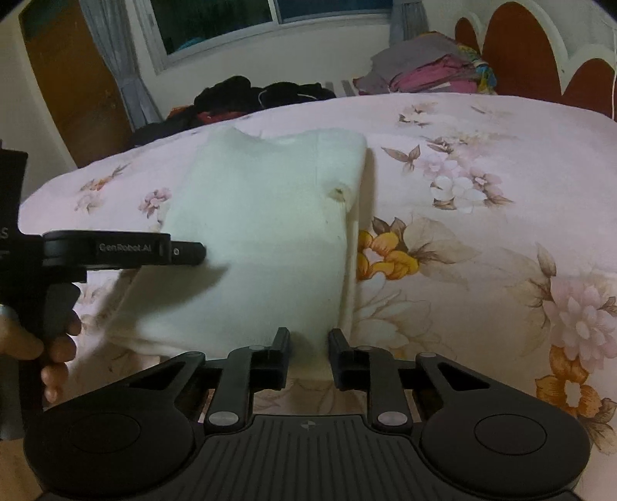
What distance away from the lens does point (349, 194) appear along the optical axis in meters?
0.22

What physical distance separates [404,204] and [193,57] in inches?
80.10

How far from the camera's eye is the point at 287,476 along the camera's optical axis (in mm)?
41

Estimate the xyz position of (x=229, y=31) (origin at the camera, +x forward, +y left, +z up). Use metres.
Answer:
(1.402, 0.513, 1.571)

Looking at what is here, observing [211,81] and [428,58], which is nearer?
[428,58]

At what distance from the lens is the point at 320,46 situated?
1.47m

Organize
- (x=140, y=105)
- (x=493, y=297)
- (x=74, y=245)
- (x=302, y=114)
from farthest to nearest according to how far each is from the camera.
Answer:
(x=140, y=105) → (x=302, y=114) → (x=493, y=297) → (x=74, y=245)

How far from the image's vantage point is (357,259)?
8.73 inches

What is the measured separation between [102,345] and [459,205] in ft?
1.16

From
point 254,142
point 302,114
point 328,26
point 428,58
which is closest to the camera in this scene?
point 254,142

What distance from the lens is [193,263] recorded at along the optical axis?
0.21 meters

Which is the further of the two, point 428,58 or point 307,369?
point 428,58

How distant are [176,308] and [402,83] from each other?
1.33 m

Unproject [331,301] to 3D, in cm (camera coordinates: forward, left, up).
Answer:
(16.5, -1.5, -2.1)

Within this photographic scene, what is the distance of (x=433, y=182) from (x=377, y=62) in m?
1.49

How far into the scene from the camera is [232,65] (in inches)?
60.96

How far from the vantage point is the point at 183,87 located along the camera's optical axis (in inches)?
63.99

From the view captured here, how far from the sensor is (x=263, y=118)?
1.519 ft

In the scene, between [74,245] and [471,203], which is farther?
[471,203]

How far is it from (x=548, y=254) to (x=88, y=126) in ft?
9.22

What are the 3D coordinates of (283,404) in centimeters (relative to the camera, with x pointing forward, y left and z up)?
(15.4, 1.3, -8.1)

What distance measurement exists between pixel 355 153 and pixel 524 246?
17.9 centimetres

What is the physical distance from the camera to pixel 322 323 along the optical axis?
0.516 ft
